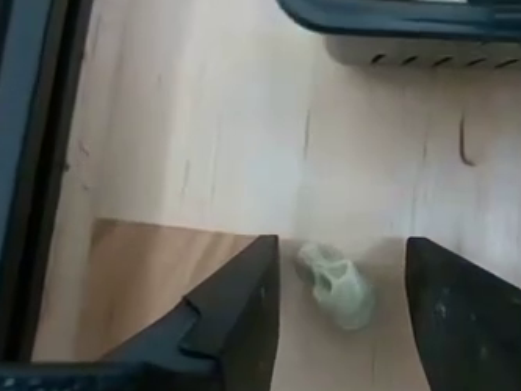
Input: Do you know how wide the pale skull trinket is (centimetres)? Digits only.
Output: 1.1
Input: Along the viewing direction, how far away is the black bin (centimetres)? Digits only.
Output: 6.7
